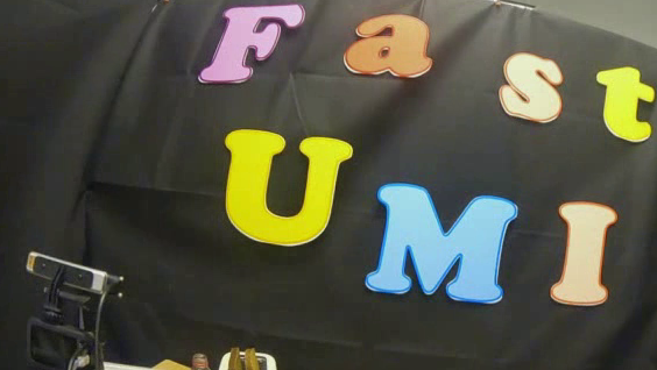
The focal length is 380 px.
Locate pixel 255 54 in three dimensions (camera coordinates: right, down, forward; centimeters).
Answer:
(-22.3, -42.2, 99.4)

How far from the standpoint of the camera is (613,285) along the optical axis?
2.339 feet

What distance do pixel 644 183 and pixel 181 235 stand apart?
1.263 metres

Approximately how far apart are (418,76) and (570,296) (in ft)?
2.466

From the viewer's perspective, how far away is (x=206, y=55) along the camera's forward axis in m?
1.010

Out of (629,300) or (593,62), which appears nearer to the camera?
(629,300)

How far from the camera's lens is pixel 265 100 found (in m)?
0.960

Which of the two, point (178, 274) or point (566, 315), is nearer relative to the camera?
point (566, 315)

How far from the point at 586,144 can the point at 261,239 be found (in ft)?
2.906

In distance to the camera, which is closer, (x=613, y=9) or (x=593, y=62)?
(x=593, y=62)

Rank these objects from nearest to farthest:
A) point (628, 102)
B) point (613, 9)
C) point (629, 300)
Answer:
point (629, 300), point (628, 102), point (613, 9)

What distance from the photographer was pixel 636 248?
28.55 inches

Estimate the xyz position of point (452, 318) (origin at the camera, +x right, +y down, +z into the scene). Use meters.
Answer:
(0.291, 0.363, 0.808)

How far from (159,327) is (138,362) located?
0.162 meters

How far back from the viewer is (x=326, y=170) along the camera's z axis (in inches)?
35.60

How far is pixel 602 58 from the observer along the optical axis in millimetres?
867

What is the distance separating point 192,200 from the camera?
935mm

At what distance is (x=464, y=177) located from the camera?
0.854m

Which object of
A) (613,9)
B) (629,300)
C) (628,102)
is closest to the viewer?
(629,300)

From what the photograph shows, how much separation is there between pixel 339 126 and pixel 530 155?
48.4 centimetres

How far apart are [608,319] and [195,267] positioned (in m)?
1.093

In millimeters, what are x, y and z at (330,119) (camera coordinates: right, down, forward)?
(-1, -187, 928)

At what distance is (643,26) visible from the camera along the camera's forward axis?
1850 millimetres
